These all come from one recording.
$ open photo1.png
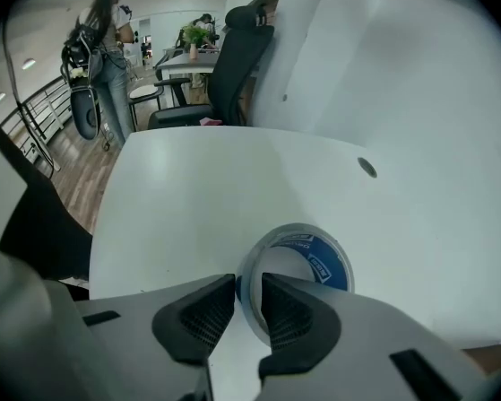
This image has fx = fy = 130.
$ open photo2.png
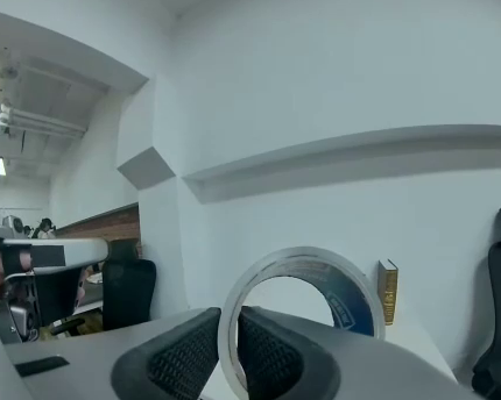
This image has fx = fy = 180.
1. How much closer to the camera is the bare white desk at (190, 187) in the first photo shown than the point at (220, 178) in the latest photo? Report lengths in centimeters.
91.7 centimetres.
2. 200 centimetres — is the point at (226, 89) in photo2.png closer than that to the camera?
Yep.
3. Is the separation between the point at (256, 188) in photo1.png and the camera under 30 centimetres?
Yep.
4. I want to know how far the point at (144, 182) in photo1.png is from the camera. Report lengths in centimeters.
Approx. 15.6 centimetres.
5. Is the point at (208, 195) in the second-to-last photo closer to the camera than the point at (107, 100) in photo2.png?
Yep.
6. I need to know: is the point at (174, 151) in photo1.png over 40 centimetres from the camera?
Nope.
